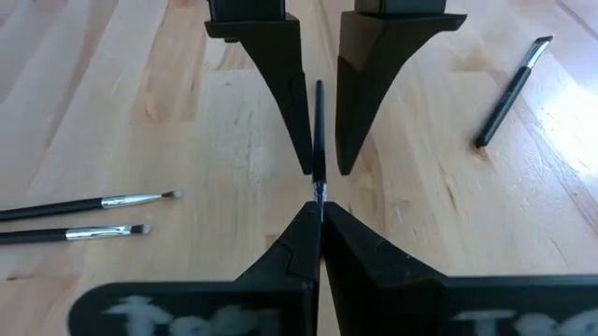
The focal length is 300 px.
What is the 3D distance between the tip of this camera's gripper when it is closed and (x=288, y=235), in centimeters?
3.4

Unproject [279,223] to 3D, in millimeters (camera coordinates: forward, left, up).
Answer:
(155, 9, -30)

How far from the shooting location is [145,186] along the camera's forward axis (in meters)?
0.17

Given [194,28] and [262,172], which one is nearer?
[262,172]

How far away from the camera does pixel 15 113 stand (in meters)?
0.20

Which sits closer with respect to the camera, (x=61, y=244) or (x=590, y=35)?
(x=61, y=244)

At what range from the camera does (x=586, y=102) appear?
199mm

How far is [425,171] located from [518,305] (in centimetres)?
14.5

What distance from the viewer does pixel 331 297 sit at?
0.442 feet

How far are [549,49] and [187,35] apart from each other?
28.6cm

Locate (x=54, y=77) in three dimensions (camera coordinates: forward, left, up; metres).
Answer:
(0.221, 0.178, 0.065)

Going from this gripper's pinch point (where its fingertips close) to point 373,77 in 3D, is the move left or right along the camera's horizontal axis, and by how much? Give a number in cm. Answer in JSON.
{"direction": "right", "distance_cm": 1.9}

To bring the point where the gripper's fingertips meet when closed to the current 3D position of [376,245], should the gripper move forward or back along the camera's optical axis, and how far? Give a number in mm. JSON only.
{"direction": "back", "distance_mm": 38}

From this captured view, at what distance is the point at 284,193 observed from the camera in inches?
6.47

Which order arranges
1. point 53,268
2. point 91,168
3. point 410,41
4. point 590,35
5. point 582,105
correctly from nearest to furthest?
point 410,41, point 53,268, point 91,168, point 582,105, point 590,35

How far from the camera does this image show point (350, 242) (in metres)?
0.07

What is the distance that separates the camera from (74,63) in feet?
0.75

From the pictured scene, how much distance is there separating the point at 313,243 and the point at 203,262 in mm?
90

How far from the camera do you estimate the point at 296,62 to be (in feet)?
0.36

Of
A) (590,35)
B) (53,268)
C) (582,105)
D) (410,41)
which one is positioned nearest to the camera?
(410,41)

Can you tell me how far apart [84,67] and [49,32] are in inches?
2.68

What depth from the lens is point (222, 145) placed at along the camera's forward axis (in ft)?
0.60

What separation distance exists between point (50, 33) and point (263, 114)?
209mm

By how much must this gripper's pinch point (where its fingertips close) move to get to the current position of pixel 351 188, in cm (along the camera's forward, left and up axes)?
(5.7, -1.9, 0.6)

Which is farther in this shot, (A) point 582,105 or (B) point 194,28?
(B) point 194,28

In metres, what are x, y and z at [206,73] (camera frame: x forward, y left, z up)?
(0.221, 0.066, 0.067)

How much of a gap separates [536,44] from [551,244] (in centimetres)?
17.0
